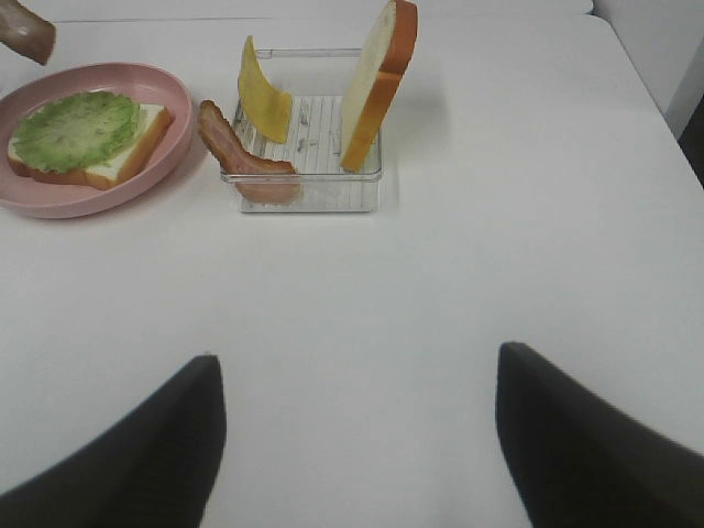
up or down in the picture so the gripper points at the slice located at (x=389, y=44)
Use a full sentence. In the camera picture, the jaws need to travel toward the slice located at (x=389, y=44) by going up.
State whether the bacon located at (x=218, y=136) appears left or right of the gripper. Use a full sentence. Aligning the TCP with the bacon located at (x=218, y=136) requires a shift to the left.
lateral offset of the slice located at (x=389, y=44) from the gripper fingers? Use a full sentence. The TCP must translate sideways to align with the slice located at (x=389, y=44), by 3.4 cm right.
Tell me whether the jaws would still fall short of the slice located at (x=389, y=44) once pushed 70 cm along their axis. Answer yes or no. No
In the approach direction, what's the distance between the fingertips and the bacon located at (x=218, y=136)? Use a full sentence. The remaining forward travel before the fingers are even with the bacon located at (x=218, y=136) is 33.8 cm.
